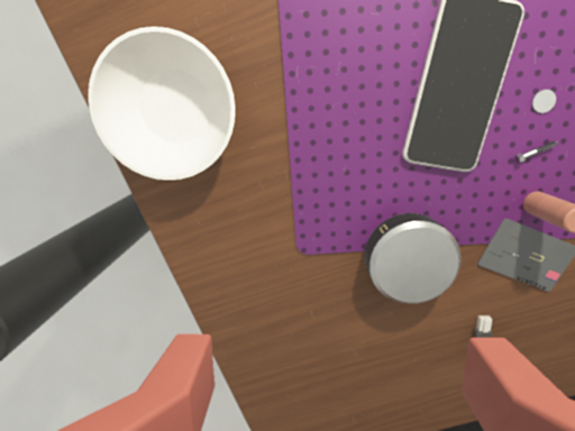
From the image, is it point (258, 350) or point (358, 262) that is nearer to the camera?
point (358, 262)

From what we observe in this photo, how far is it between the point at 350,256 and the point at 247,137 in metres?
0.159

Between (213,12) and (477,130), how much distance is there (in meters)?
0.255

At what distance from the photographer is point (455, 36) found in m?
0.306

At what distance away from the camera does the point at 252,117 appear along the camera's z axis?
33.8 centimetres

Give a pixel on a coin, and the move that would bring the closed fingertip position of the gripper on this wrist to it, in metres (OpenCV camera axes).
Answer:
[544, 101], offset (0.216, -0.141, 0.230)

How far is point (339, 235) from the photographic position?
0.368 metres

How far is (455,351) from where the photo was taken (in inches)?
16.12

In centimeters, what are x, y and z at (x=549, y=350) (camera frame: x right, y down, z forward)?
(29.3, 15.1, 40.7)

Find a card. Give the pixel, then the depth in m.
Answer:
(527,255), 0.371 m

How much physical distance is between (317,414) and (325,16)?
430 millimetres

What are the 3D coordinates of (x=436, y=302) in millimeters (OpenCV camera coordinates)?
(160, 94, 392)

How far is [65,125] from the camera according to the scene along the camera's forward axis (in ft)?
3.758

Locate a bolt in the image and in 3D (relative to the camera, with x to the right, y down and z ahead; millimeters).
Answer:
(537, 150), at (230, -59, 335)

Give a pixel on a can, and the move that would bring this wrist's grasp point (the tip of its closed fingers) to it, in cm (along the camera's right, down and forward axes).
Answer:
(412, 258), offset (10.3, 0.1, 24.1)

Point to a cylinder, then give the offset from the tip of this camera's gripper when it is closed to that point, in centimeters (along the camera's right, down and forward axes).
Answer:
[551, 210], offset (21.6, -4.4, 22.0)

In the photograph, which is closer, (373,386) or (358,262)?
(358,262)

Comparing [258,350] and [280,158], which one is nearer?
[280,158]

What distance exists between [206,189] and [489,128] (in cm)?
27.2

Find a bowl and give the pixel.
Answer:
[161, 103]

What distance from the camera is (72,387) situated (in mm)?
1445

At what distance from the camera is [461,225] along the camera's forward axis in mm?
363

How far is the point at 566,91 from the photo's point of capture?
0.325 meters
